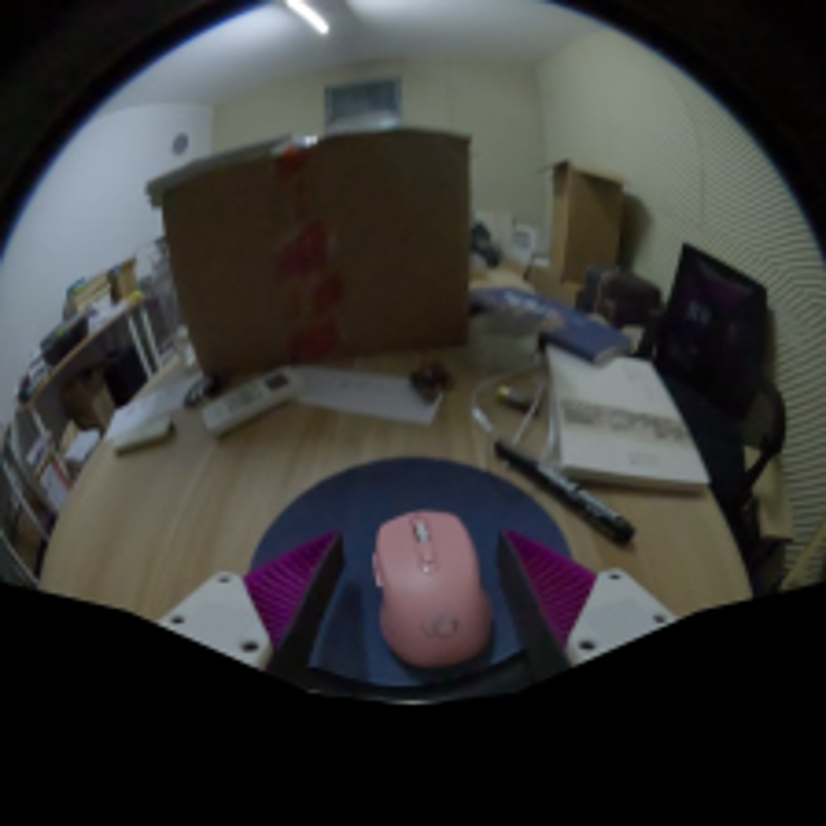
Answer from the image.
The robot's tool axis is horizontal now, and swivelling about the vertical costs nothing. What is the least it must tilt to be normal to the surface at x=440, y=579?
88°.
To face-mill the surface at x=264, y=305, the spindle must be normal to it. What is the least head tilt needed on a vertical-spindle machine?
89°.
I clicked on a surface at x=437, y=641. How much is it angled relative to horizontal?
34°.
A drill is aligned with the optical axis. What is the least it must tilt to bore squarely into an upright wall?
37°.
